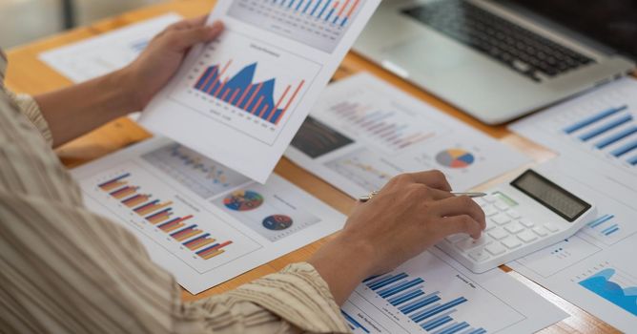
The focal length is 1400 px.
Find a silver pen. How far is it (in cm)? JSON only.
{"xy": [454, 194], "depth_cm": 140.3}
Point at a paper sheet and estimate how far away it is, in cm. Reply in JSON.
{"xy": [202, 211], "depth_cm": 146.6}
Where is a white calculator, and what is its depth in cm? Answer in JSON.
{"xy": [521, 221], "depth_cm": 142.3}
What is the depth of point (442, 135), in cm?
160.5
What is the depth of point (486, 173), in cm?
153.0
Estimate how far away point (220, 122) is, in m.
1.521
